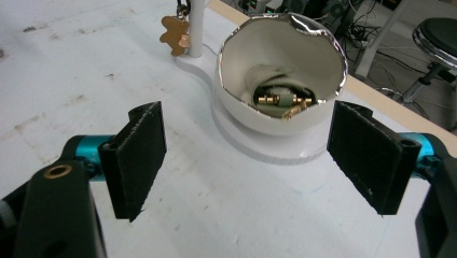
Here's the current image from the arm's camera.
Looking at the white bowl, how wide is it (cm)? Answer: 12.0 centimetres.
